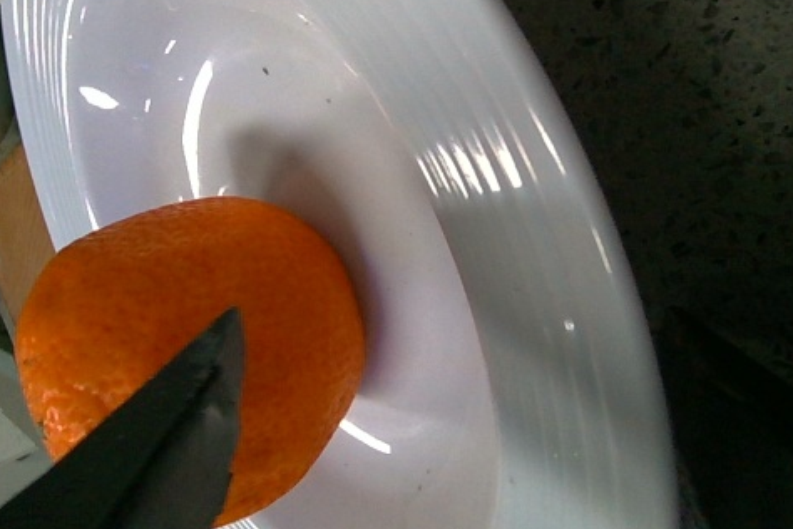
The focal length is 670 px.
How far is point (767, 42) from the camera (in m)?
0.080
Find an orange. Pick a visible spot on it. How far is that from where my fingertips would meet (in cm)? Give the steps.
Where the fingertips would meet: pixel (436, 323), depth ≈ 10.0 cm
Orange: pixel (184, 300), depth ≈ 12.5 cm
Forward = object depth − fingertip depth = 12.5 − 10.0 = 2.5 cm
Right of the fingertips ≈ -4.5 cm
Down from the fingertips ≈ 0.1 cm
Total distance = √(forward² + right² + down²) = √(2.5² + (-4.5)² + 0.1²) = 5.1 cm
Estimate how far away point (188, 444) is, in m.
0.077
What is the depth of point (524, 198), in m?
0.075
